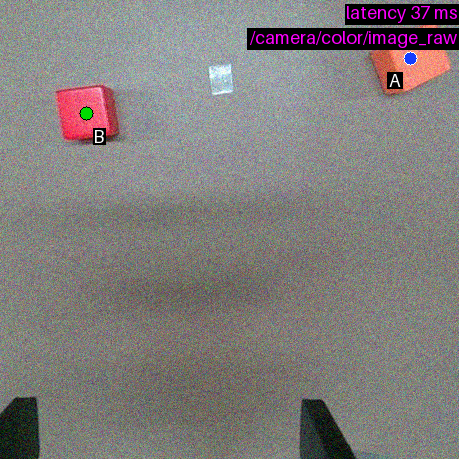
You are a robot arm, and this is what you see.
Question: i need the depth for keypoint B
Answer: 0.447 meters.

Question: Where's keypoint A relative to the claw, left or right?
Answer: Right.

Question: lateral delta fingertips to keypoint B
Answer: Left by 0.103 meters.

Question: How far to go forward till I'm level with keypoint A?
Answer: 0.293 meters.

